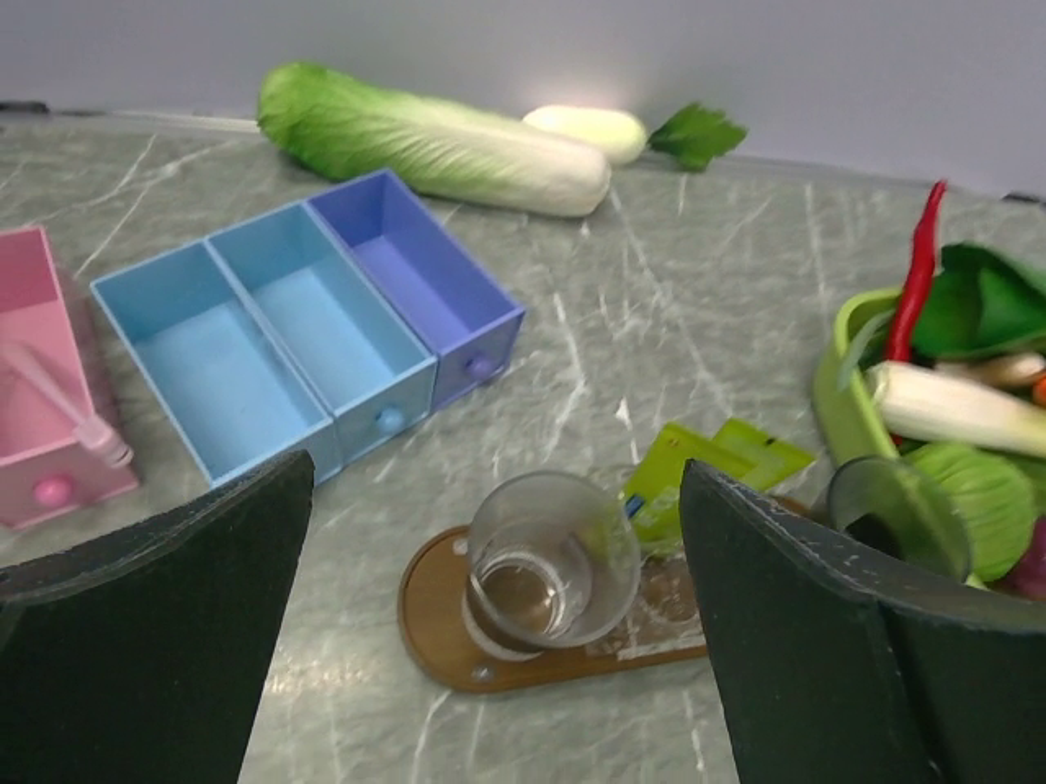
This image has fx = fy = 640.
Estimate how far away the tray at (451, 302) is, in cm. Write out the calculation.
Physical size ≈ 18.5 cm
Edge pixels: (367, 176), (490, 378)
Size in pixels = √((490 - 367)² + (378 - 176)²) = 237 px
Depth = focal length × physical size / size in pixels = 640 × 18.5 / 237 = 50.0 cm
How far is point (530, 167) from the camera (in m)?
0.547
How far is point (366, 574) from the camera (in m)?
0.409
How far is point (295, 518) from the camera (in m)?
0.138
